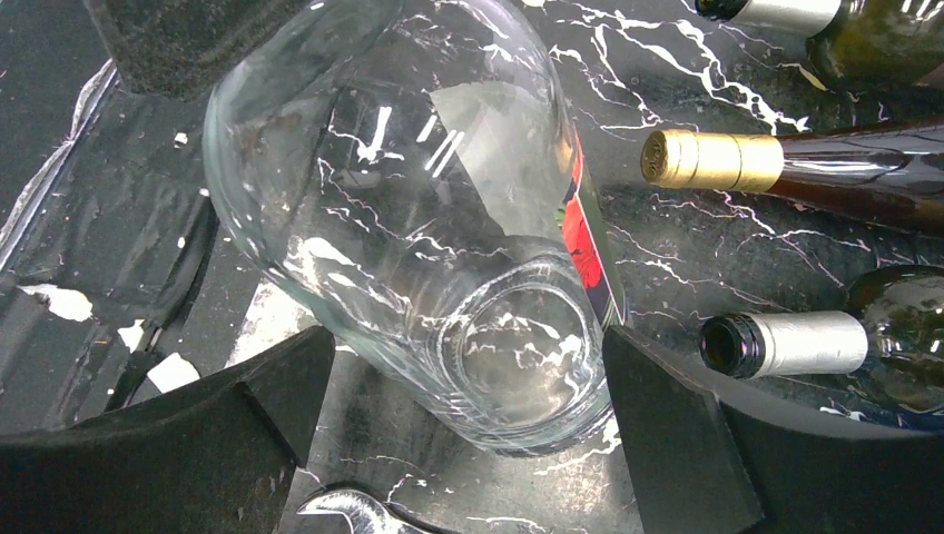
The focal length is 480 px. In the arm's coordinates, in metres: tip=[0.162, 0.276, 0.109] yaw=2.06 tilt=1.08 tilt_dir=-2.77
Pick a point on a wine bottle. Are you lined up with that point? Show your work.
Wine bottle: at (876, 38)
Where the gripper would land if lowered vertically: (424, 346)
Offset right in the image: about 0.237 m
Offset up in the image: about 0.165 m
Image right, in the arm's axes = (cos(yaw), sin(yaw)) = (cos(2.06), sin(2.06)) = (-0.470, 0.883)
Image up, in the arm's axes = (-sin(yaw), cos(yaw)) = (-0.883, -0.470)
Move = offset right * image right + offset up * image up = 0.237 * (-0.470, 0.883) + 0.165 * (-0.883, -0.470) = (-0.257, 0.132) m
New position = tip + move = (0.162, 0.276) + (-0.257, 0.132) = (-0.095, 0.408) m
Distance to move = sqrt((-0.257)^2 + 0.132^2) = 0.289 m
Lined up (within 0.02 m)? 0.289 >= 0.02, so no
